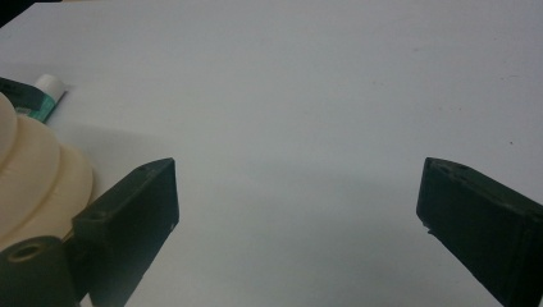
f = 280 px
Which is farther away in this picture, the spot at column 430, row 273 or the spot at column 122, row 266? Use a full sentence. -> Given the spot at column 430, row 273 and the spot at column 122, row 266, the farther one from the lens is the spot at column 430, row 273.
From the camera, how far is the cup at pixel column 26, row 173 (cm)? Use a full sentence. -> Along the camera's viewing axis, the cup at pixel column 26, row 173 is 16.6 cm out.
Work out how far the spot at column 300, row 244 is from the camera's viewpoint. (Unit: cm) Use a full sentence. -> The distance from the camera to the spot at column 300, row 244 is 16.0 cm.
Is it the spot at column 295, row 273 or the spot at column 526, row 56 that's farther from the camera? Use a full sentence. -> Of the spot at column 295, row 273 and the spot at column 526, row 56, the more distant from the viewpoint is the spot at column 526, row 56.
Could you figure out which of the spot at column 324, row 278 and the spot at column 284, row 100 is farther away? Use a full sentence. -> Between the spot at column 324, row 278 and the spot at column 284, row 100, the more distant from the lens is the spot at column 284, row 100.
